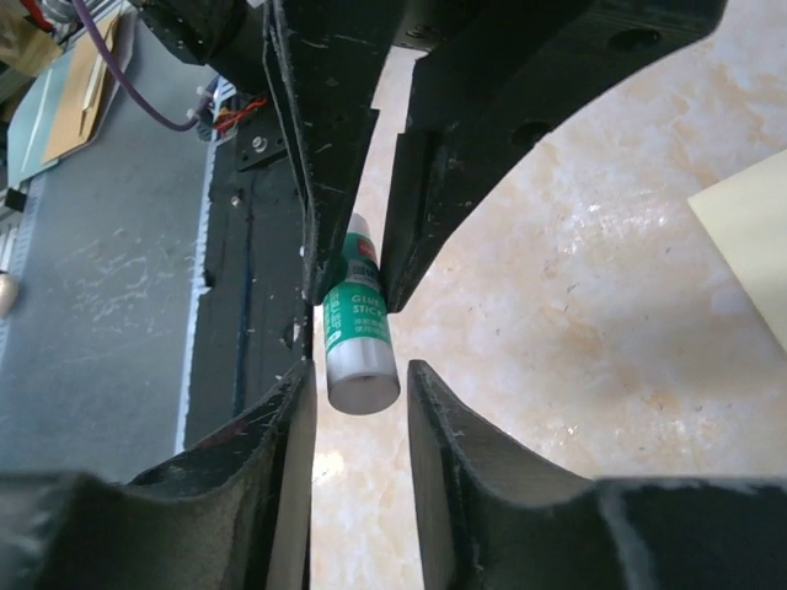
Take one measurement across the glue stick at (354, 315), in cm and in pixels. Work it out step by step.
Real span ≈ 1.8 cm
Opposite edges: (325, 320), (386, 310)
Span in pixels = √((386 − 325)² + (320 − 310)²) = 62 px
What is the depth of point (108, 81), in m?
0.691
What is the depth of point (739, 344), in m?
0.235
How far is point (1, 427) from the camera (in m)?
0.580
